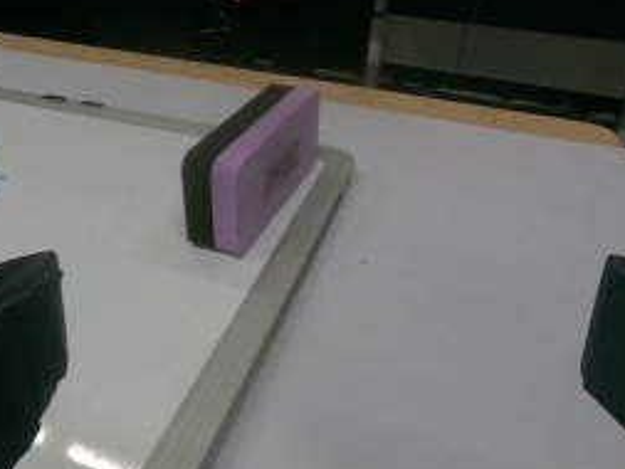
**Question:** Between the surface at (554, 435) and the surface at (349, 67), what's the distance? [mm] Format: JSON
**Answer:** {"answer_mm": 1863}

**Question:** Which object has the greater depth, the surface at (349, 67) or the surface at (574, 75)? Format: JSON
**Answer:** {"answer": "surface at (349, 67)"}

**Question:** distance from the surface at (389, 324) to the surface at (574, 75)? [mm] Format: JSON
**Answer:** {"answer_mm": 1650}

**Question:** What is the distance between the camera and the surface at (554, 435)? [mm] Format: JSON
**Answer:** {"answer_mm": 203}

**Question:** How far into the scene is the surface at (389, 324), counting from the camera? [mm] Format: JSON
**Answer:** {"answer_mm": 243}

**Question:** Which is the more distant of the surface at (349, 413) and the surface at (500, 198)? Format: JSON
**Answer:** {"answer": "surface at (500, 198)"}

